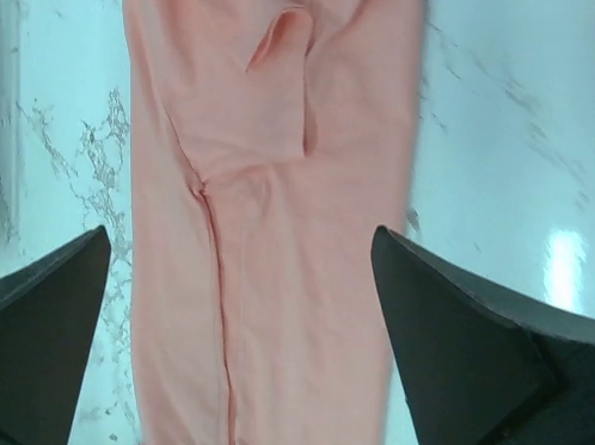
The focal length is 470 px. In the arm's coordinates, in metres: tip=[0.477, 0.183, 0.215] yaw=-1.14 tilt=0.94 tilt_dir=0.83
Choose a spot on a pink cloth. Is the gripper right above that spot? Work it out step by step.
Pink cloth: pixel (273, 7)
Going straight down, the gripper lands at: (376, 198)
Offset right in the image ≈ -0.075 m
Offset up in the image ≈ 0.141 m
Image right, in the arm's axes = (cos(yaw), sin(yaw)) = (cos(-1.14), sin(-1.14)) = (0.418, -0.909)
Image up, in the arm's axes = (-sin(yaw), cos(yaw)) = (0.909, 0.418)
Move = offset right × image right + offset up × image up = -0.075 × (0.418, -0.909) + 0.141 × (0.909, 0.418) = (0.097, 0.127) m
New position = tip + move = (0.477, 0.183) + (0.097, 0.127) = (0.574, 0.310) m
Length of the move = √(0.097² + 0.127²) = 0.160 m
Lined up (within 0.02 m)? 0.160 ≥ 0.02, so no
